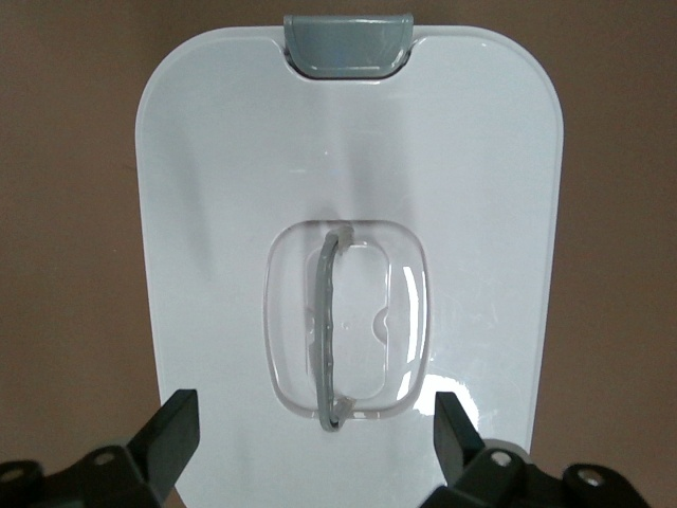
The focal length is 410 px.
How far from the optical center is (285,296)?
0.802 feet

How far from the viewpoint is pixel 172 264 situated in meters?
0.241

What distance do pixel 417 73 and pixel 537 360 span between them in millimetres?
180

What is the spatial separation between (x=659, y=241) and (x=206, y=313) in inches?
15.92

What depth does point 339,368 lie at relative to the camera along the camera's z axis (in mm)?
253

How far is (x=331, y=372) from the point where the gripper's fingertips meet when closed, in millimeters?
76

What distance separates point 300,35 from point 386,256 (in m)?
0.125

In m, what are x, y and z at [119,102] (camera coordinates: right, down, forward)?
(-0.198, -0.139, 0.361)

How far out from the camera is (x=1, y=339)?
407mm

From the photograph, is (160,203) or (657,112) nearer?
(160,203)

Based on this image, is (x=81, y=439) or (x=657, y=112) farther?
(x=81, y=439)

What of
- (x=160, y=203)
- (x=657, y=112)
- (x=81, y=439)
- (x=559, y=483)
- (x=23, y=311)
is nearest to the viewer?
(x=559, y=483)

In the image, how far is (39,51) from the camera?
353mm

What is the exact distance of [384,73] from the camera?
211 millimetres

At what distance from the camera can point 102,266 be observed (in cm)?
39.1

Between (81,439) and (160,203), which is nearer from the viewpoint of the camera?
(160,203)

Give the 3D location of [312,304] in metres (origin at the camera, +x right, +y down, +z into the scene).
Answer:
(-0.017, 0.027, 0.244)

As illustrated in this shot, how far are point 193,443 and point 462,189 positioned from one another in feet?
0.582

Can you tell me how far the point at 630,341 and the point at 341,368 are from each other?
0.321 meters

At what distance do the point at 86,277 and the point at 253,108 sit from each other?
284mm

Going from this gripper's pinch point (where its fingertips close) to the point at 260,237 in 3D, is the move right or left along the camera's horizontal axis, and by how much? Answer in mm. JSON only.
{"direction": "left", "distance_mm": 36}

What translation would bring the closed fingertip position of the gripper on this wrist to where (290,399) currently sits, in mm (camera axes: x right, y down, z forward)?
(-22, 27, 96)

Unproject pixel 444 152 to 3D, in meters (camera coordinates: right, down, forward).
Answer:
(0.055, -0.057, 0.221)

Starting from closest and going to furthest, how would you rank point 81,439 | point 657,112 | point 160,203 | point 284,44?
point 284,44 < point 160,203 < point 657,112 < point 81,439

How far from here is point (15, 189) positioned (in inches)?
14.83

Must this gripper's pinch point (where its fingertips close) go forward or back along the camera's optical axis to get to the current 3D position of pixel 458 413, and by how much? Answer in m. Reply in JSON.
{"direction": "back", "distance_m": 0.034}

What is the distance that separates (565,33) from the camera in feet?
1.135
